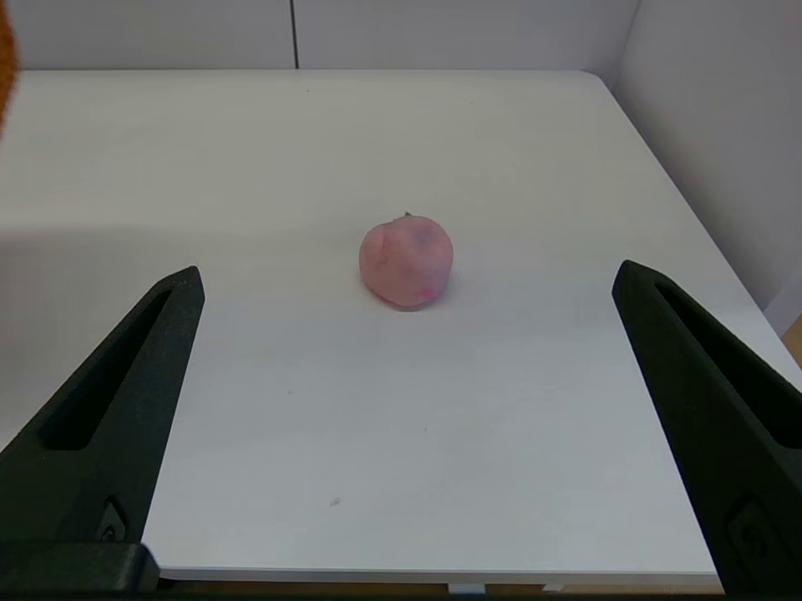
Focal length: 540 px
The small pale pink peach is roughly 65 mm across.
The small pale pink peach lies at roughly 364 mm from the camera.
